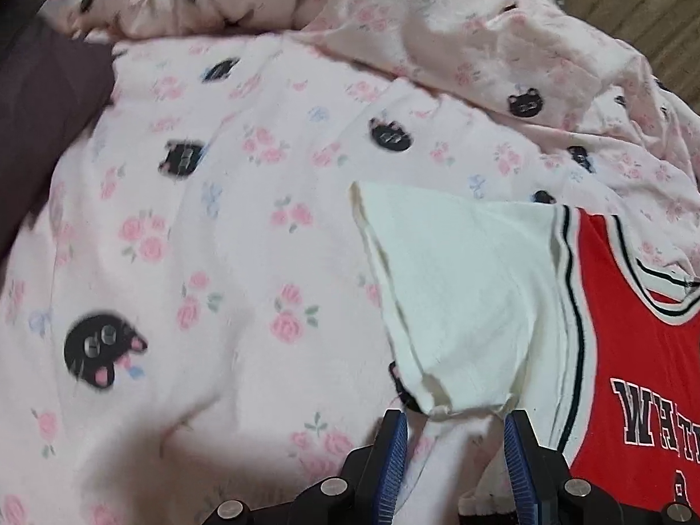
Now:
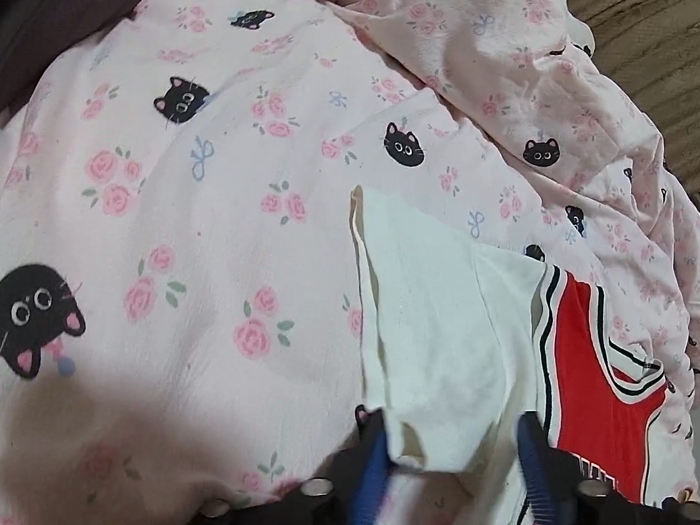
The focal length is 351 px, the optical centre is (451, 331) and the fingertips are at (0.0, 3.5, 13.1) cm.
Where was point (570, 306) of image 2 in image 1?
[589, 240]
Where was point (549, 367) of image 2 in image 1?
[578, 300]
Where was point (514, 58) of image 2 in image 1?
[467, 26]
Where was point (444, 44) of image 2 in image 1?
[400, 35]
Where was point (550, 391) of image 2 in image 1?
[581, 323]
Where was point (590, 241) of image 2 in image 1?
[600, 175]
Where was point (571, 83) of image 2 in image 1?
[529, 31]
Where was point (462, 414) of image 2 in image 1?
[488, 356]
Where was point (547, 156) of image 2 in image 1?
[531, 105]
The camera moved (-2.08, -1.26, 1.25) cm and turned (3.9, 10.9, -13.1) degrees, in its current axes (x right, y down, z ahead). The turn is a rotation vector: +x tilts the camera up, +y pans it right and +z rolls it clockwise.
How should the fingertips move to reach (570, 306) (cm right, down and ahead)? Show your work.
In image 1: (589, 240)
Lens distortion: too large to triangulate
Depth ≈ 24.2 cm
Right of the camera ≈ 8.6 cm
Down from the camera ≈ -1.8 cm
From the fingertips = (right, down, depth) − fingertips = (8.6, -1.8, 24.2) − (0.0, 3.5, 13.1) = (8.6, -5.3, 11.1) cm
Would closing now pinch that exact spot? no
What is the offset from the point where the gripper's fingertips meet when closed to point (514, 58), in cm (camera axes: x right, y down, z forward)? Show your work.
In image 1: (467, 26)
Lens distortion: too large to triangulate
Depth ≈ 18.7 cm
Right of the camera ≈ 4.5 cm
Down from the camera ≈ -19.0 cm
From the fingertips = (right, down, depth) − fingertips = (4.5, -19.0, 18.7) − (0.0, 3.5, 13.1) = (4.5, -22.5, 5.6) cm
Would closing now pinch that exact spot? no
